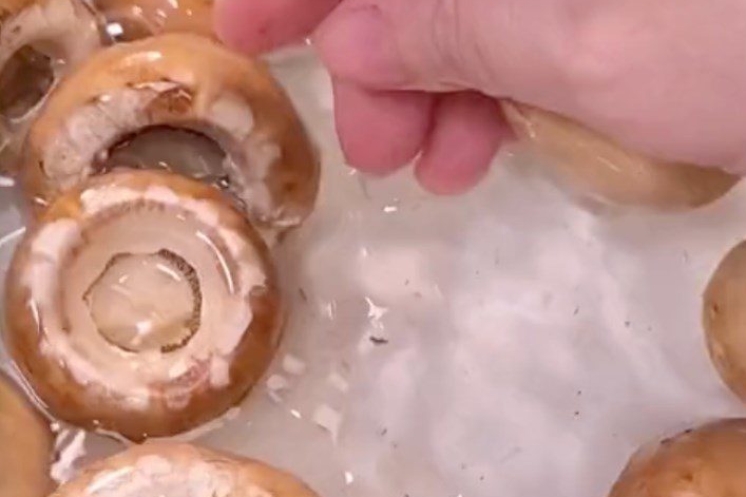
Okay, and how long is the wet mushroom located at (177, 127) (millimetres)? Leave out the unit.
43
